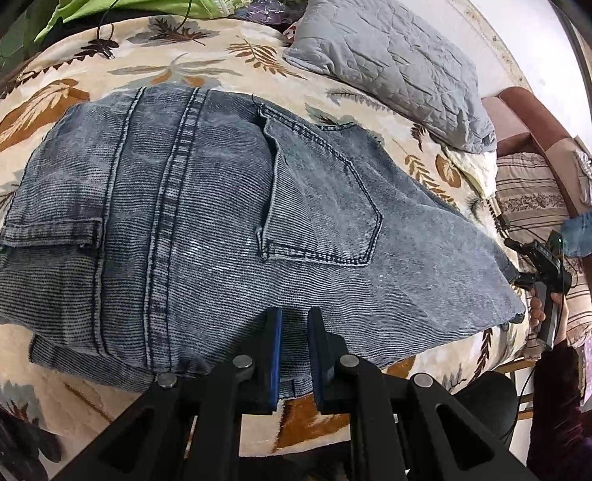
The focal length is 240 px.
(1) So how far away from us is the grey quilted pillow near <392, 60> in this picture? Tell me briefly.
Solution: Roughly 38.9 cm from the viewpoint.
(2) If I drew a straight line from the grey quilted pillow near <392, 60> to the pants near <198, 226>, how long would it be? Tell me briefly.
Solution: Best guess: 54.3 cm.
(3) how far away is pixel <407, 155> from the camera in this shot
Answer in a sentence.
Solution: I'd say 39.6 cm.
(4) What's the camera's distance to the beige leaf-print fleece blanket near <198, 60>? Tell me briefly.
Solution: 25.3 cm, roughly.
